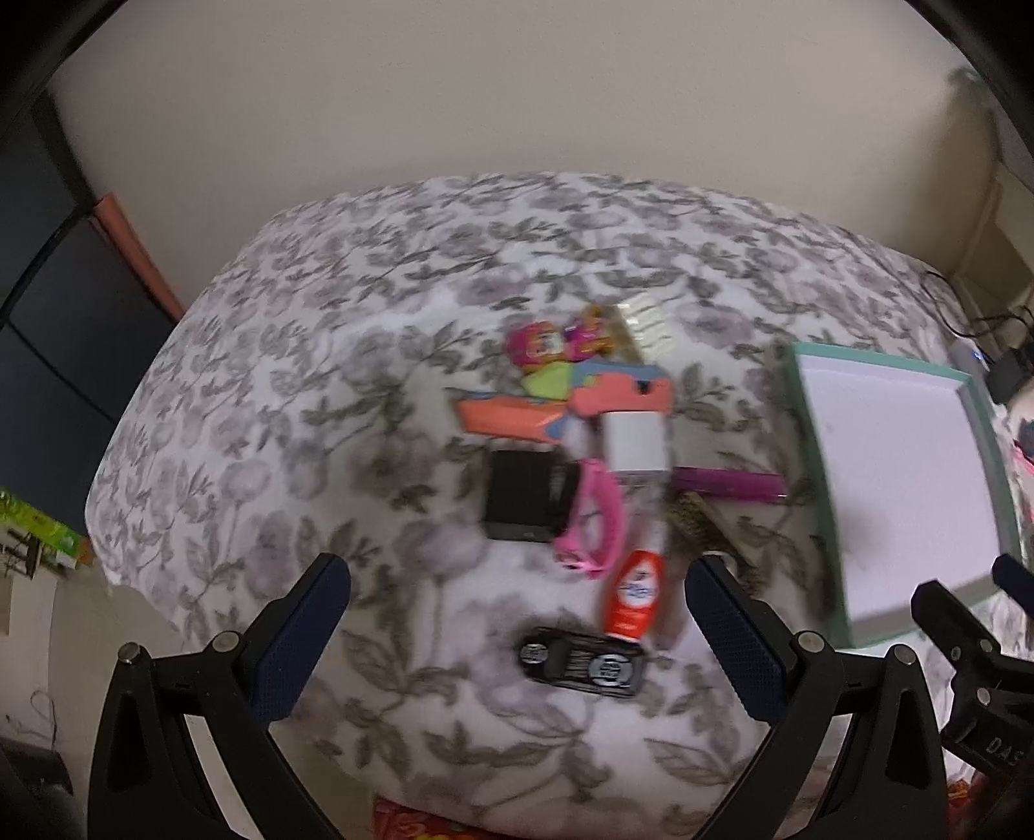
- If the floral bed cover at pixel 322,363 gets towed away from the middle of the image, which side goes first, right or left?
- Left
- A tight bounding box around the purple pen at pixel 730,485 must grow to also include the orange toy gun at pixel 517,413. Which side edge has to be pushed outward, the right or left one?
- Left
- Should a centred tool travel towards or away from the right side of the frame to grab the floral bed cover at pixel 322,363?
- Away from
